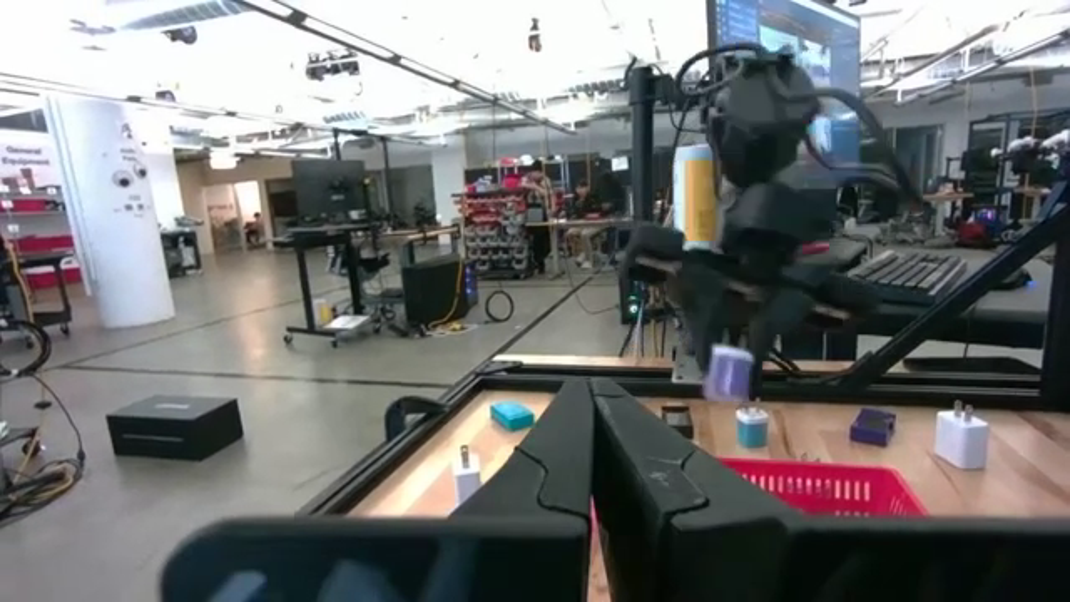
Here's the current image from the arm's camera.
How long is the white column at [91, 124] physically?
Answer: Around 185 centimeters
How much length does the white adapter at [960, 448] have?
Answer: Around 6 centimeters
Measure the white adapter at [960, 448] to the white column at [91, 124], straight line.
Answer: Around 577 centimeters
